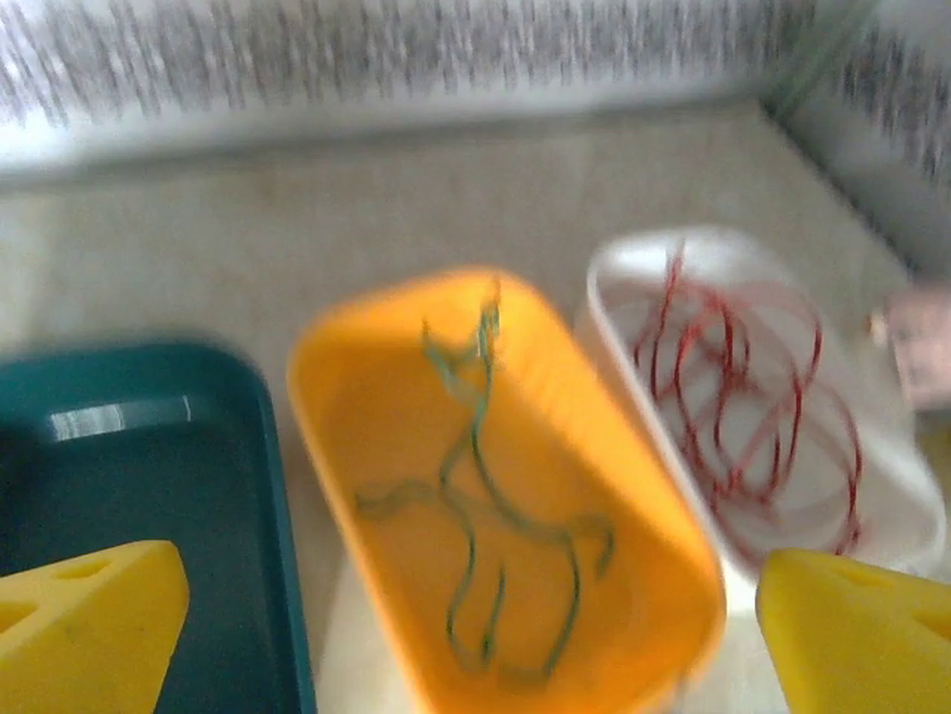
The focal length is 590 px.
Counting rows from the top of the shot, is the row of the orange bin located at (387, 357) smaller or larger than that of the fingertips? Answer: Smaller
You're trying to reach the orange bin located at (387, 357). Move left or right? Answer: Left
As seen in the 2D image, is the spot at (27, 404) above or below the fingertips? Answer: Above
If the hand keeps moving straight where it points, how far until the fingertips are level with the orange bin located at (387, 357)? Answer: 268 millimeters
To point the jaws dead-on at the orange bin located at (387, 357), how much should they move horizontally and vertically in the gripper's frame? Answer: 53 millimeters to the left, 90 millimeters down
